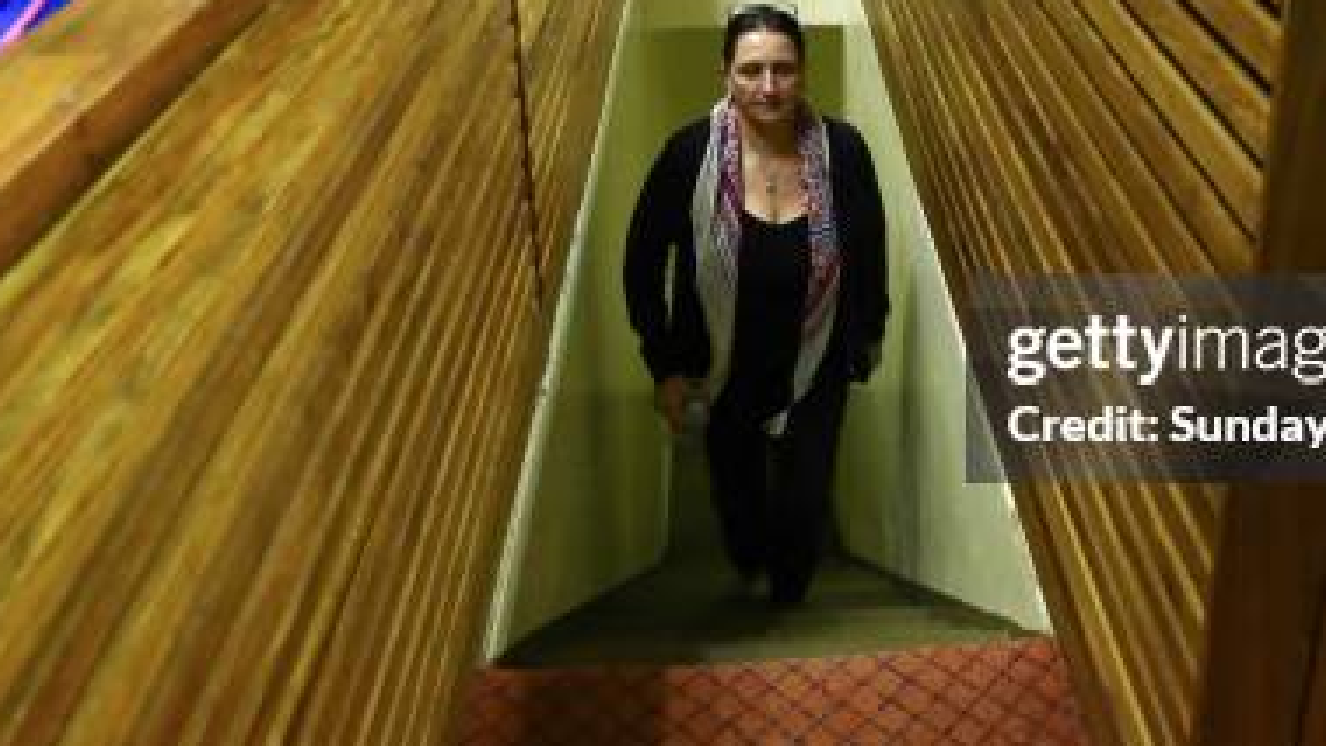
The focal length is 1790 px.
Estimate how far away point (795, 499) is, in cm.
403.8
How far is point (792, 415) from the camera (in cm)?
400.3
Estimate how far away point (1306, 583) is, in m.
1.86
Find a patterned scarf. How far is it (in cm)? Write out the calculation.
Location: (729, 246)
Endpoints: (725, 99), (785, 429)
Apparent span = sqrt((785 - 725)^2 + (429 - 99)^2) = 335 px
Physical span ≈ 69.7 cm
Depth = focal length * physical span / apparent span = 1790 * 69.7 / 335 = 372.4 cm
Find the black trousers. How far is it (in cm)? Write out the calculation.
Location: (774, 488)
Endpoints: (774, 600), (816, 383)
Apparent span = sqrt((816 - 774)^2 + (600 - 383)^2) = 221 px
Physical span ≈ 50.6 cm
Depth = focal length * physical span / apparent span = 1790 * 50.6 / 221 = 409.8 cm
